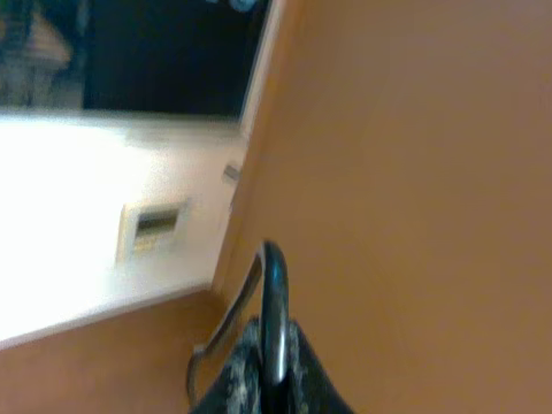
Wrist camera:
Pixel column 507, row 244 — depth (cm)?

44.0

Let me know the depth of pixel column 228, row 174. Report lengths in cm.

76.7

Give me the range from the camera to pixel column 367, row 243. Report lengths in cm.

59.0

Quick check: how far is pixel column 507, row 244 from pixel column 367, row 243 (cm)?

19.9

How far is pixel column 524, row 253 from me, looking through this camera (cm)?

42.8

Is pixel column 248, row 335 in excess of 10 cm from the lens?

No

